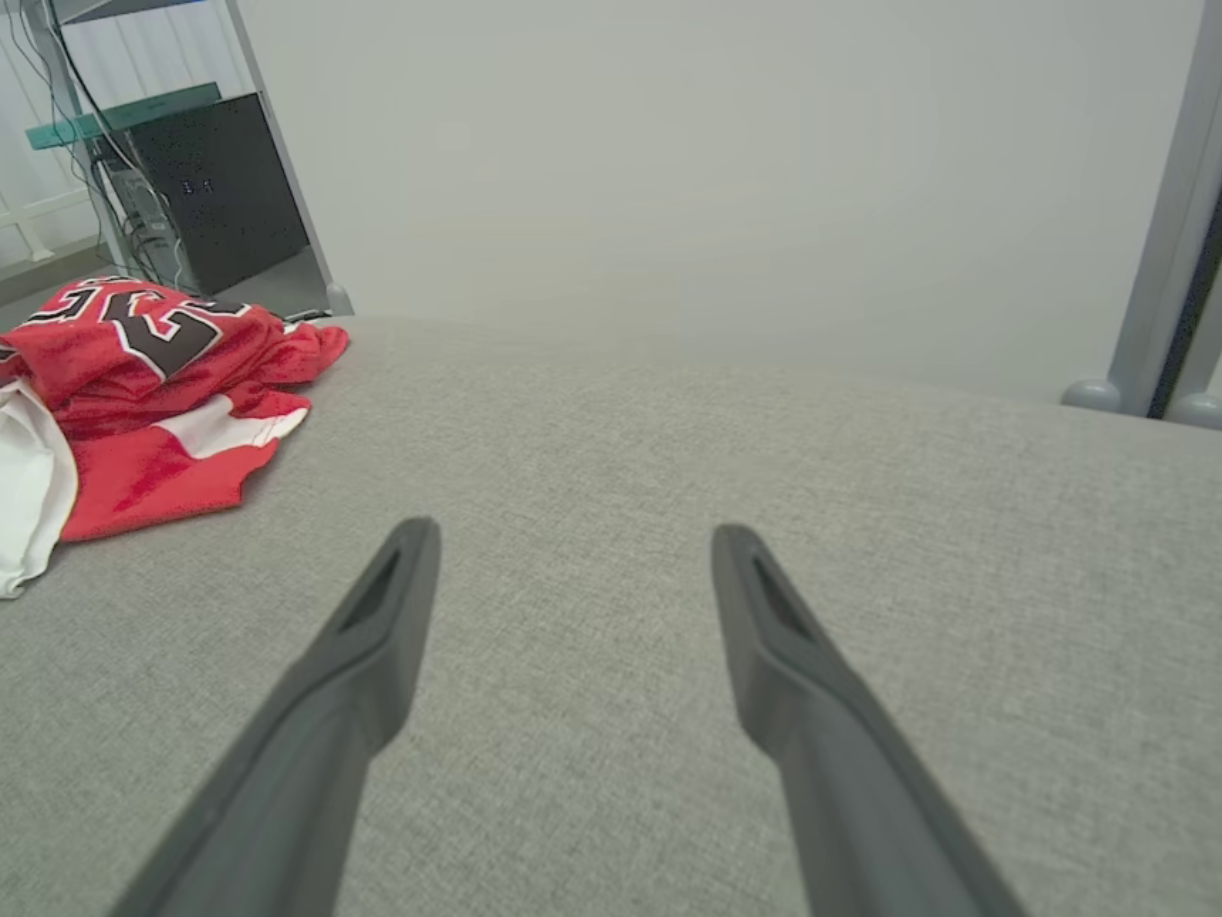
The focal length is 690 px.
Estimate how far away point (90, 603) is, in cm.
27.2
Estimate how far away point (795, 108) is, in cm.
55.2
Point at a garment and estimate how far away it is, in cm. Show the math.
Position in the image: (94, 428)
Opposite edges: (10, 333), (94, 537)
Span in pixels = √((94 - 10)² + (537 - 333)²) = 221 px
Physical span ≈ 10.3 cm
Depth = focal length × physical span / span in pixels = 690 × 10.3 / 221 = 32.2 cm
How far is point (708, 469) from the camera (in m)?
0.286
